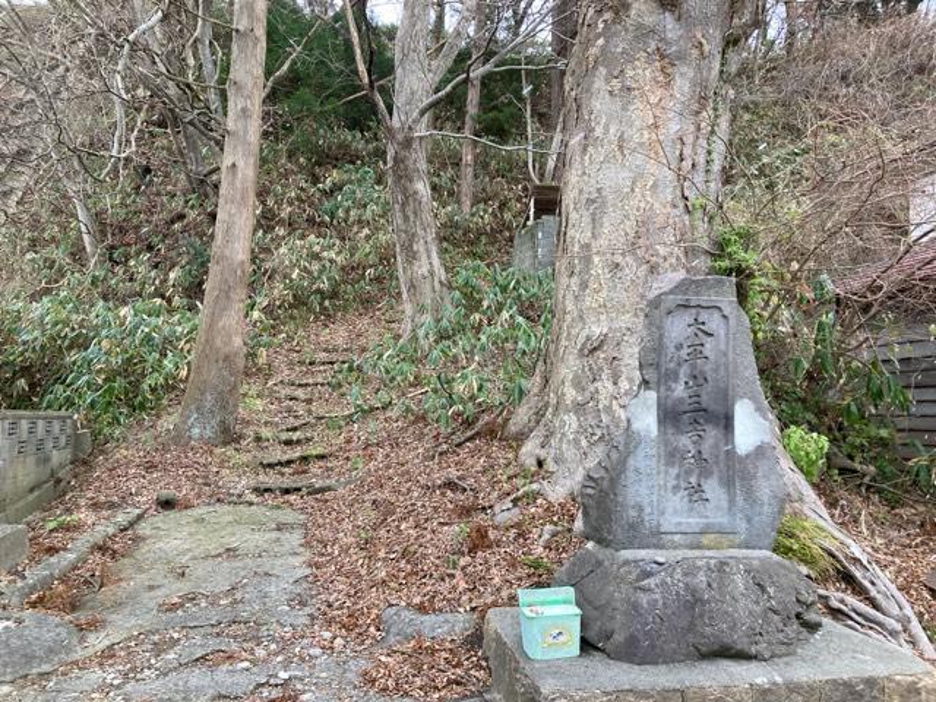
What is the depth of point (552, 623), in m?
3.000
